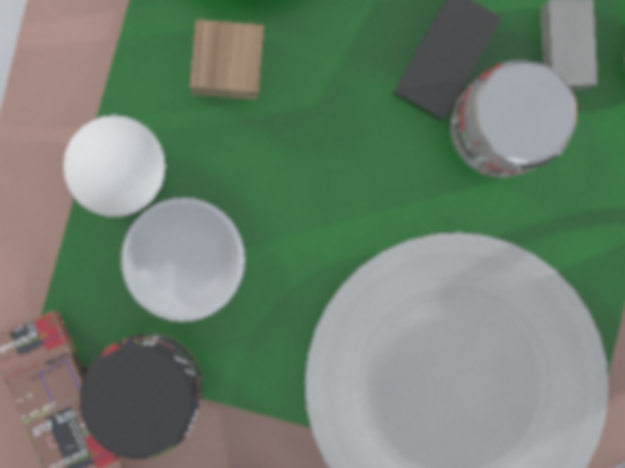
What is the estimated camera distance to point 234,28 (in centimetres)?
108.6

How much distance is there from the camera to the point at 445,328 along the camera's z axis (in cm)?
112.7

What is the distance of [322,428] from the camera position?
1107mm

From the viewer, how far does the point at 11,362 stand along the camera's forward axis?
1082 mm

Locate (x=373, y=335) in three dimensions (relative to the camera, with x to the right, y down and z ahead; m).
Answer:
(0.041, 0.068, 1.122)

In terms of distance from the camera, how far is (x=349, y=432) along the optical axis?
1114 millimetres

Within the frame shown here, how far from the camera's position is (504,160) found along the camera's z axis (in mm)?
1043

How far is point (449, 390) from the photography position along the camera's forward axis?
1.13 meters

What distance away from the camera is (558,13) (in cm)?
110.8

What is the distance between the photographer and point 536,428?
1.13 metres
